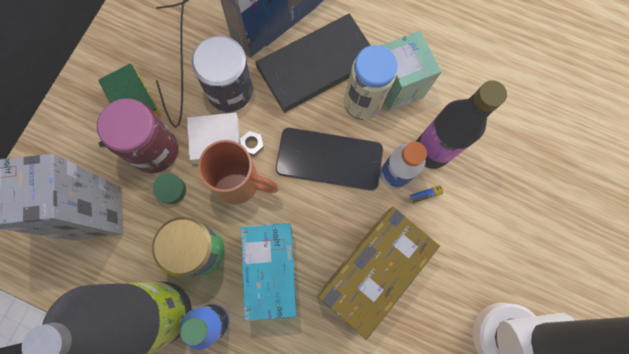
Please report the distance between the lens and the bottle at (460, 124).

Approx. 55.4cm

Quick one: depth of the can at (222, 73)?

Approx. 61.8cm

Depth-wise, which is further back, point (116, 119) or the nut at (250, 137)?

The nut at (250, 137)

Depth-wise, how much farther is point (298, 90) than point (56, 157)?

Approx. 20.7cm

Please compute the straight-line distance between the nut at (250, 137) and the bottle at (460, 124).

Approx. 31.4cm

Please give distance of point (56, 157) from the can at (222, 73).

Approx. 23.0cm

